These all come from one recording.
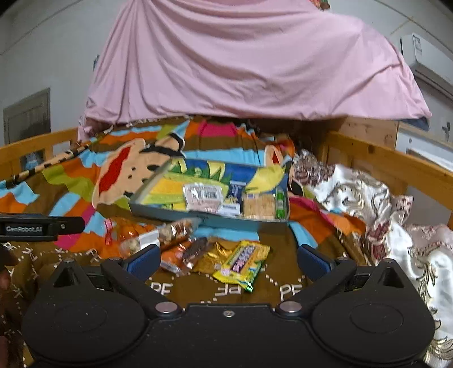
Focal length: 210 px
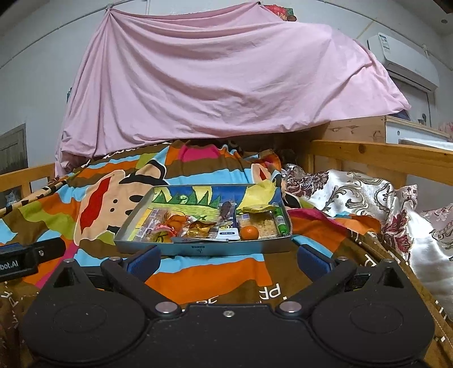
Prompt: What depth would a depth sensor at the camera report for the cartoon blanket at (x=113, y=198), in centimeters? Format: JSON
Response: {"answer_cm": 55.0}

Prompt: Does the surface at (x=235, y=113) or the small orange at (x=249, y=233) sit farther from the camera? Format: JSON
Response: {"answer": "surface at (x=235, y=113)"}

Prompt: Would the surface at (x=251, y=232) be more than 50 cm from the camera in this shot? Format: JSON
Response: {"answer": false}

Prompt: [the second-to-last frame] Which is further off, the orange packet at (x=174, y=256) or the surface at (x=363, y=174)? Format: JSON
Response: {"answer": "surface at (x=363, y=174)"}

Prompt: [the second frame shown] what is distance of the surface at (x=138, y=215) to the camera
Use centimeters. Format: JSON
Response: {"answer_cm": 49.7}

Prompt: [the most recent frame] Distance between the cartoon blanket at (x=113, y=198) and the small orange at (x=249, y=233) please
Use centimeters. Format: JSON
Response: {"answer_cm": 41.9}

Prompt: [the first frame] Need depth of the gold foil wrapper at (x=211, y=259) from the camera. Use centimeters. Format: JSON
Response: {"answer_cm": 32.6}

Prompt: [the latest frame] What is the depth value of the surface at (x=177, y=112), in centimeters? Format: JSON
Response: {"answer_cm": 76.5}

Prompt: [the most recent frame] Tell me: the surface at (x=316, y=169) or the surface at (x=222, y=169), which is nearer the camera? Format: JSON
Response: {"answer": "surface at (x=222, y=169)"}

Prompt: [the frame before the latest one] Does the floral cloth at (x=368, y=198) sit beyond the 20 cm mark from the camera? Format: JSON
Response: {"answer": true}

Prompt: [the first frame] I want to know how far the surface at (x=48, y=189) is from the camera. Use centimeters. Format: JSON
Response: {"answer_cm": 41.6}

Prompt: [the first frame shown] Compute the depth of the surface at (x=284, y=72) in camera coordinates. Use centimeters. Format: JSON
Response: {"answer_cm": 63.8}

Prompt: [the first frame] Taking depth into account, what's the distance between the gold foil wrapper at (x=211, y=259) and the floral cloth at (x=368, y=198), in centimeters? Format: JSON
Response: {"answer_cm": 33.1}

